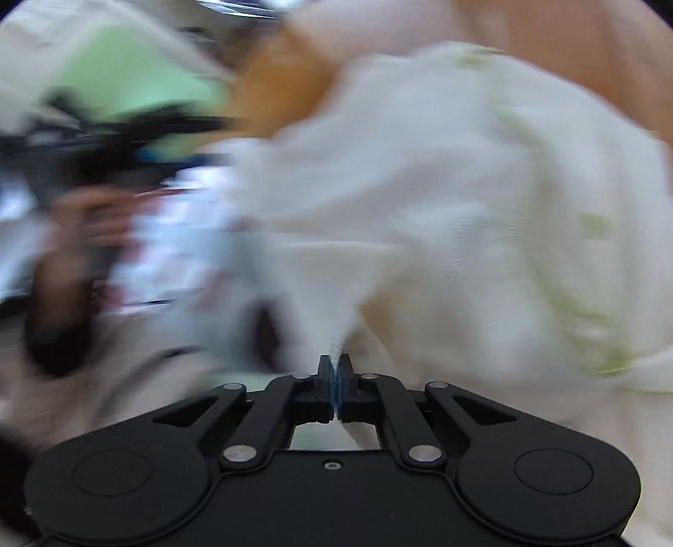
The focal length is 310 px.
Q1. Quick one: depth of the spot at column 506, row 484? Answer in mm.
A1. 42mm

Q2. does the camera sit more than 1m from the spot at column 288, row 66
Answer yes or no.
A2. no

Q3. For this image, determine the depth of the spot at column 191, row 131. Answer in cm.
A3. 24.4cm

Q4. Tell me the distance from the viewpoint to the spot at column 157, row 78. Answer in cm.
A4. 77.1cm

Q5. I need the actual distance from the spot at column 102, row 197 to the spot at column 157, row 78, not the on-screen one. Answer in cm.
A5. 96.1cm

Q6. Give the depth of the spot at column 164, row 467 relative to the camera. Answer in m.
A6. 0.047m

